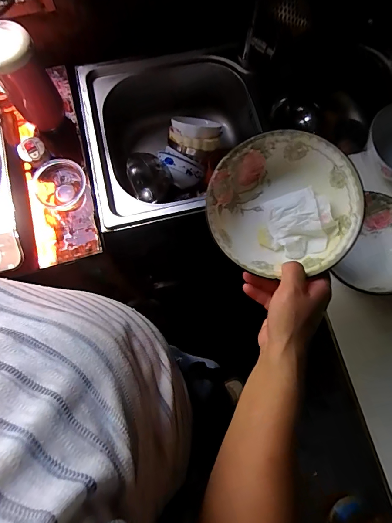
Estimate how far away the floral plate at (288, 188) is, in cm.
37.6
